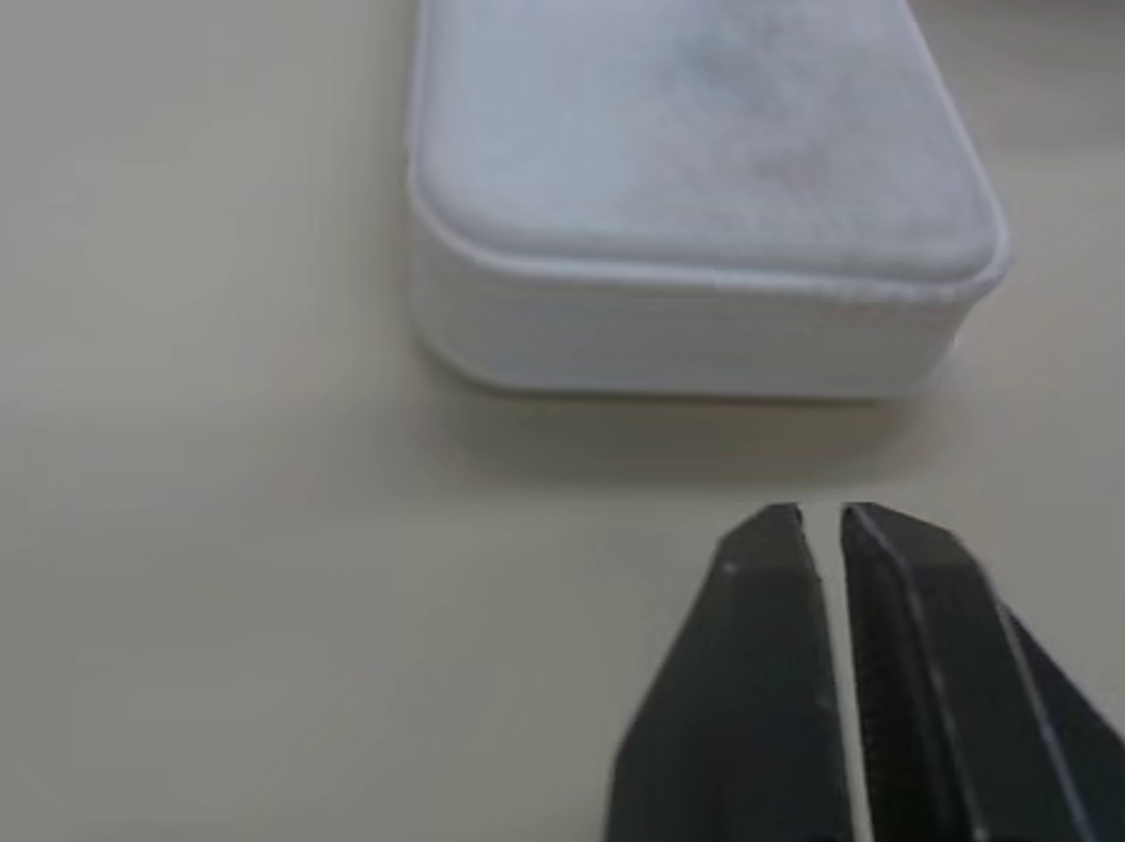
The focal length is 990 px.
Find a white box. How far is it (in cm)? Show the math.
Pixel: (691, 141)
Endpoints: (408, 131), (963, 131)
Size in pixels = 963 - 408 = 555 px
Real size ~ 7.7 cm
Depth = focal length * real size / size in pixels = 990 * 7.7 / 555 = 13.7 cm
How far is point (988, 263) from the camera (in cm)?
12.9
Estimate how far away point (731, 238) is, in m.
0.120
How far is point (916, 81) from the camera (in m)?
0.148
